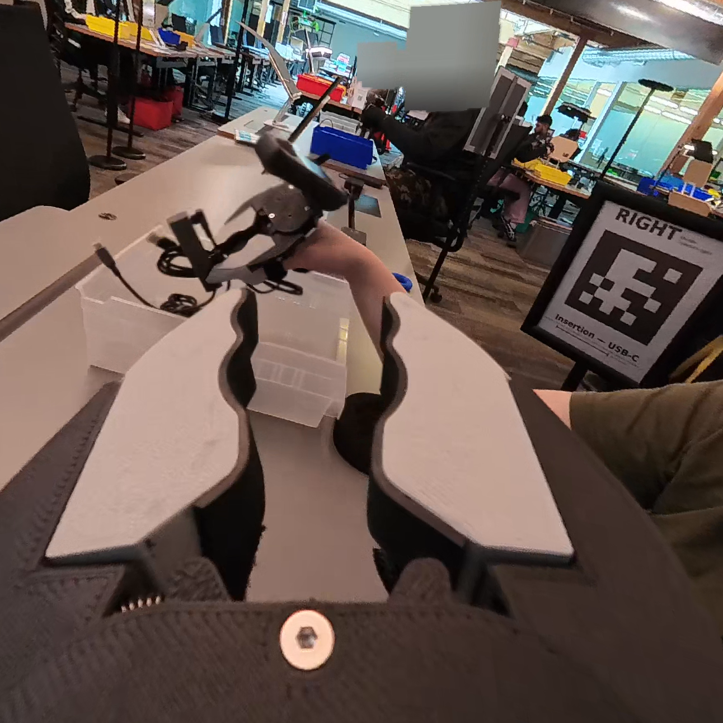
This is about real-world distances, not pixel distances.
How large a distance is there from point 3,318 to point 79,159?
2.681 ft

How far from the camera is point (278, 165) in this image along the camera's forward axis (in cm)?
41.3

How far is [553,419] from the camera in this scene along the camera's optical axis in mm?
88

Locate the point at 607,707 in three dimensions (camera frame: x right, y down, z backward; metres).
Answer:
(0.024, 0.034, -0.051)

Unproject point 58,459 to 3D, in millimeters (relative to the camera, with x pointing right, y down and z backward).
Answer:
(-51, 16, -73)

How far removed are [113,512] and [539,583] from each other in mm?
60

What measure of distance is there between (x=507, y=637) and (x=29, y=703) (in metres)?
0.05

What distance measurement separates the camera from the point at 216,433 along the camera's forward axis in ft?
0.26

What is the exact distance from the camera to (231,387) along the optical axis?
0.09 metres

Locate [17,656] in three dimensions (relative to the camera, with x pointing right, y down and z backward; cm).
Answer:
(-4.0, 3.4, -5.1)

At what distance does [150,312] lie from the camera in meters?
0.42

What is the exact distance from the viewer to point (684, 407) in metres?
0.42

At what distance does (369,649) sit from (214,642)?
17 mm

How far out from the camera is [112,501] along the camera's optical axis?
6.8cm

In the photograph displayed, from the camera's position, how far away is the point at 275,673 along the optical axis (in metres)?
0.05

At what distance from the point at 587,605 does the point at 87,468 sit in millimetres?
75

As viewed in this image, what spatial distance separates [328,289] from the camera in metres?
0.64
